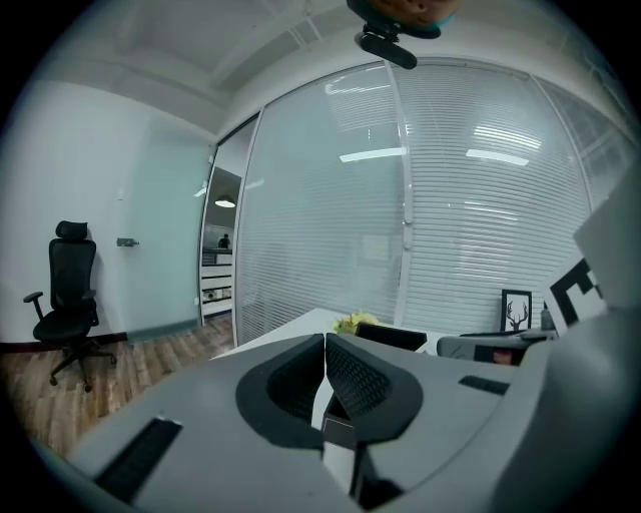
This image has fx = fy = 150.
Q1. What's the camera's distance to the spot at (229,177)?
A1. I'd say 1944 millimetres.

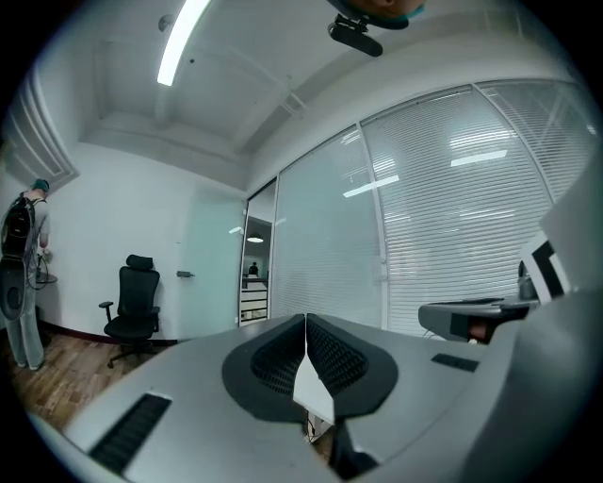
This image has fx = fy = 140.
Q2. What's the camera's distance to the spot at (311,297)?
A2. I'd say 1149 millimetres.

